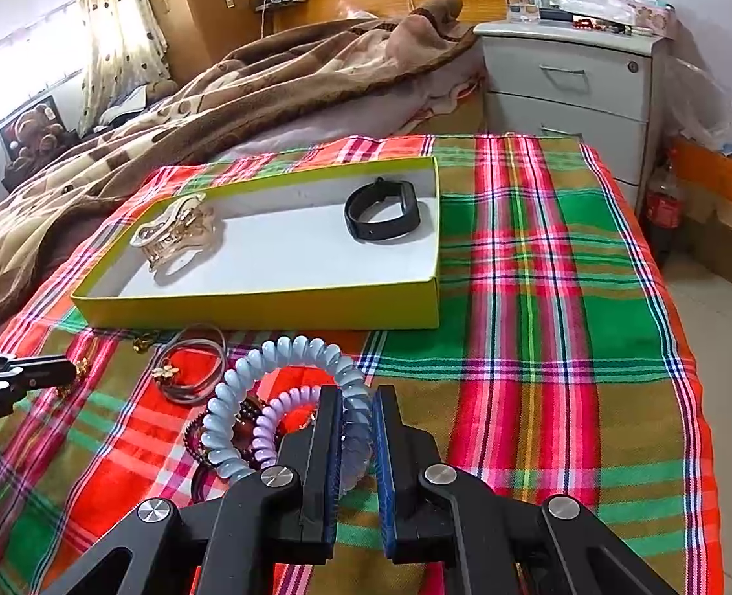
The point at (298, 15) is less than 660mm from camera, true?
a: No b: Yes
Answer:
a
Quick one: the point at (646, 460) or the point at (162, 404), which is farther out from the camera?
a: the point at (162, 404) b: the point at (646, 460)
Answer:
a
Which of the point at (169, 144) and the point at (530, 455) is at the greater distance from the camera?
a: the point at (169, 144) b: the point at (530, 455)
Answer:
a
What's the additional depth of the point at (395, 43) compared with the point at (653, 544)?
a: 685mm b: 1130mm c: 252mm d: 415mm
Answer:
a
